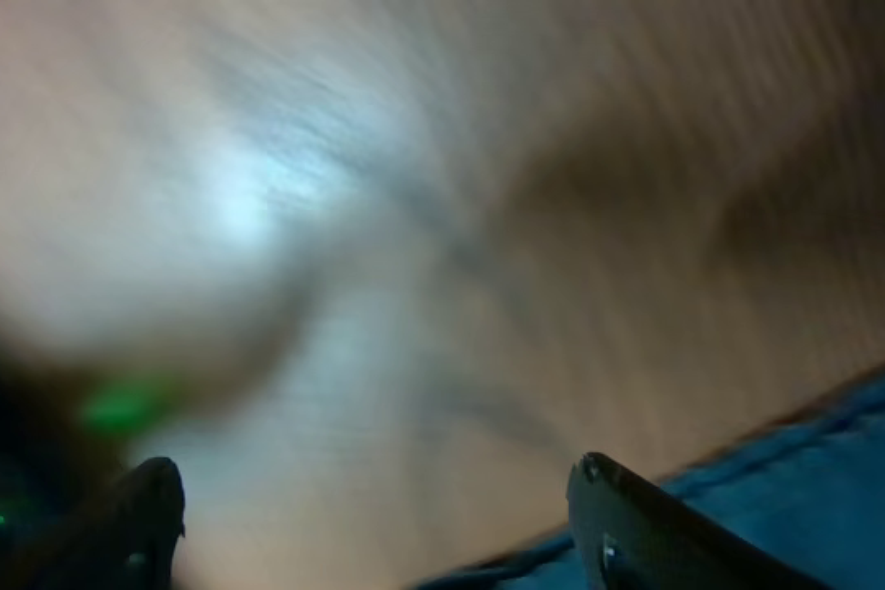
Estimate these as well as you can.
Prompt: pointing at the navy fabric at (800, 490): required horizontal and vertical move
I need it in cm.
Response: right 11.7 cm, down 4.0 cm

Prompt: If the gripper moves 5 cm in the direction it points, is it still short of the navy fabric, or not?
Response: no

